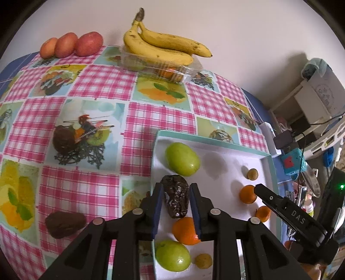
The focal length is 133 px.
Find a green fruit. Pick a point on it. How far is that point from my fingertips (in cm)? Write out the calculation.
Where the fingertips would meet: at (174, 186), depth ≈ 13.1 cm
Green fruit: at (182, 159), depth ≈ 16.4 cm
Forward = object depth − fingertip depth = 16.4 − 13.1 = 3.3 cm
Right of the fingertips ≈ 1.0 cm
Down from the fingertips ≈ -2.5 cm
Straight-line distance = √(forward² + right² + down²) = √(3.3² + 1.0² + (-2.5)²) = 4.3 cm
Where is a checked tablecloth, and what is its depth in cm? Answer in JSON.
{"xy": [86, 120], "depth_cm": 16.7}
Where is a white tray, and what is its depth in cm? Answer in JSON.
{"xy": [224, 151], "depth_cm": 23.8}
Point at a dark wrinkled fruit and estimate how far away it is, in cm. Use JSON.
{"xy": [176, 196], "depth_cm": 14.8}
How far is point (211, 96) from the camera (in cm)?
31.3
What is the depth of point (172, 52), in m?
0.225
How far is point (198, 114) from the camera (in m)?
0.251
